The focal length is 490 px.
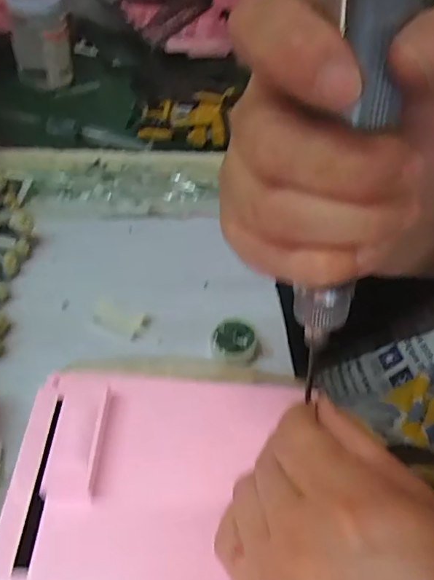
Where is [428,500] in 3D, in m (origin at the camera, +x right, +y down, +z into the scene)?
(0.078, 0.078, 0.179)

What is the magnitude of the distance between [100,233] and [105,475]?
239 mm

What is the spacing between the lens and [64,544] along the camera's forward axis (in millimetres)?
214

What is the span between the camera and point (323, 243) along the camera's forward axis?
158 millimetres

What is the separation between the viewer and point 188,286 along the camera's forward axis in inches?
15.88

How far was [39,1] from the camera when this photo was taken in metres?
0.54

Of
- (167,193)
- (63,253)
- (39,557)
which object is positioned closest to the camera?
(39,557)

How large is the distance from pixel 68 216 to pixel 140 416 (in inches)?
9.68

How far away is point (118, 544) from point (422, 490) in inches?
5.26

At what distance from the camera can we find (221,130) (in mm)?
515

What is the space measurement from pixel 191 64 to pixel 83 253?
41.6cm

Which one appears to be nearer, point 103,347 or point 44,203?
point 103,347

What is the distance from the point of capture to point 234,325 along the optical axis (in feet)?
1.17

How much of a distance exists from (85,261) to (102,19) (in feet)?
1.55

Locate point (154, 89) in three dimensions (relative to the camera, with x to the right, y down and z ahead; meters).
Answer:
(-0.083, -0.261, 0.648)

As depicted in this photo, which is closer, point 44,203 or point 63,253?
point 63,253

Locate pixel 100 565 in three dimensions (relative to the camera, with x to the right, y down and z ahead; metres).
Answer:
(-0.052, 0.123, 0.212)

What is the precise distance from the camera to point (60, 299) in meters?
0.38

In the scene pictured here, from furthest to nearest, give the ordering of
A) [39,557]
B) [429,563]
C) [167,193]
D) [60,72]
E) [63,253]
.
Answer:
[60,72] > [167,193] > [63,253] > [39,557] > [429,563]

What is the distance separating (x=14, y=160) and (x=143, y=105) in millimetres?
156

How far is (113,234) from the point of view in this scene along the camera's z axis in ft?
1.40

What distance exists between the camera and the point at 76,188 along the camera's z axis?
18.20 inches

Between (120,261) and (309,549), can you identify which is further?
(120,261)
